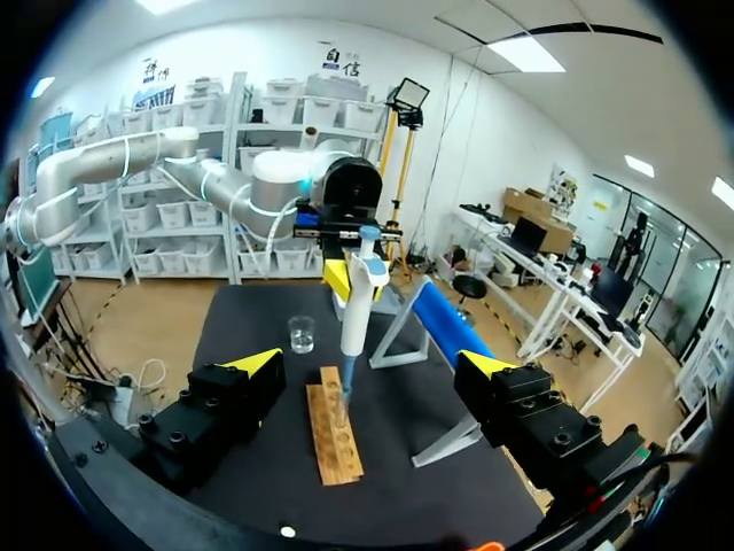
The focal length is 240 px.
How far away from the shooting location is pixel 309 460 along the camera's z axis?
34.7 centimetres

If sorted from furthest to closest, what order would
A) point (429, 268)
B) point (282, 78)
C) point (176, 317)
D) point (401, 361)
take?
point (429, 268) > point (282, 78) > point (176, 317) > point (401, 361)

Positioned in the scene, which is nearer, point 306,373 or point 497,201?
point 306,373

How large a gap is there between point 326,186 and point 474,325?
83.02 inches

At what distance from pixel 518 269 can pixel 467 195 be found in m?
1.224

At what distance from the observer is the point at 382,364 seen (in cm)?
59.6

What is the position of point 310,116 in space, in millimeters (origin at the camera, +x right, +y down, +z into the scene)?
(-467, -1149, 1525)

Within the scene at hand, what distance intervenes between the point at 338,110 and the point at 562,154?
395.1cm

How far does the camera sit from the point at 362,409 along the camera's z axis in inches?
18.85

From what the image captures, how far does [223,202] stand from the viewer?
0.433 meters

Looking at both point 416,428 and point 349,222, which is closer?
point 349,222

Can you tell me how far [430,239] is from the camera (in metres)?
2.978

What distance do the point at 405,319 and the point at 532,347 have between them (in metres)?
1.825

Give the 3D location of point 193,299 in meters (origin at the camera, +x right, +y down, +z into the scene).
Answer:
(-1.549, 0.261, 1.668)

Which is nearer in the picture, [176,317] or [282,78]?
[176,317]

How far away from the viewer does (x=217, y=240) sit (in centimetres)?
191.3

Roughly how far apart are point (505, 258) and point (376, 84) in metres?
2.568

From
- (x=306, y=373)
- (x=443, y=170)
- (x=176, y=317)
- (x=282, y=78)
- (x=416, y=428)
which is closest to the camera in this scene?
(x=416, y=428)

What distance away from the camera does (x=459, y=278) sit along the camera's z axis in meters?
2.010

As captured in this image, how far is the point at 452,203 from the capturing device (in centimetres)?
281.2

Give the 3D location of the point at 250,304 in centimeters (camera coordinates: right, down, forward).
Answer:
(-39.8, 11.7, 71.6)

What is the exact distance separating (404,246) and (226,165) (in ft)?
8.415

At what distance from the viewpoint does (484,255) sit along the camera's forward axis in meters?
2.867
